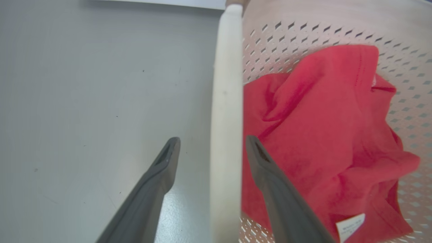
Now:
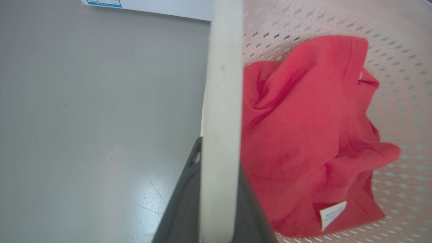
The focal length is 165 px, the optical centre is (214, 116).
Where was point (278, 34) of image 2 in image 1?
[286, 48]
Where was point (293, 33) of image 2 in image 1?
[301, 46]
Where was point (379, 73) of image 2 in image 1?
[396, 79]
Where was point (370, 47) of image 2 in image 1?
[382, 54]
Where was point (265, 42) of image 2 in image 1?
[274, 56]
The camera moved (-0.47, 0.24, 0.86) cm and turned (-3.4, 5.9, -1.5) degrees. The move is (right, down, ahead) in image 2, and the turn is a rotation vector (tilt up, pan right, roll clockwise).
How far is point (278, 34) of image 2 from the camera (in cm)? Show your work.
Same point in image 1: (286, 48)
Lens distortion: small
Corrected for the turn = (286, 48) rotated by (3.4, -5.9, 1.5) degrees = (270, 41)
Disparity in x = 270 - 278 = -8 px, too small to triangulate
Depth ~ 15.9 cm
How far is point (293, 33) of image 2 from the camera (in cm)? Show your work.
Same point in image 1: (301, 46)
Lens distortion: small
Corrected for the turn = (301, 46) rotated by (3.4, -5.9, 1.5) degrees = (284, 40)
Disparity in x = 284 - 293 = -9 px, too small to triangulate
Depth ~ 15.9 cm
